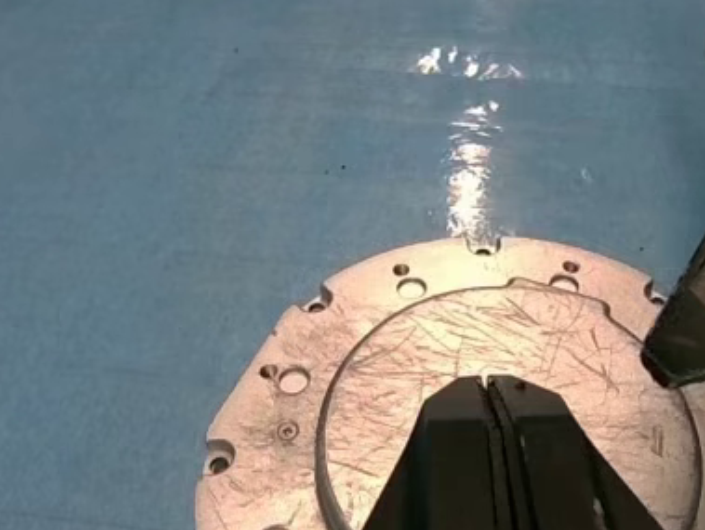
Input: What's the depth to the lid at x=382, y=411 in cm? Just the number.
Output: 11.2
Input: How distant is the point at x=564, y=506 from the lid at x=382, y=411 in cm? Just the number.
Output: 4.8
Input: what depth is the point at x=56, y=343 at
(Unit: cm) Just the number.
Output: 19.2
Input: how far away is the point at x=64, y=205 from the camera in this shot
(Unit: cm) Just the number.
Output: 22.1
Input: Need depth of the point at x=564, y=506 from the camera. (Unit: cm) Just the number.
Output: 6.7
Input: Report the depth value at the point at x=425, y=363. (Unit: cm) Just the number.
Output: 11.7
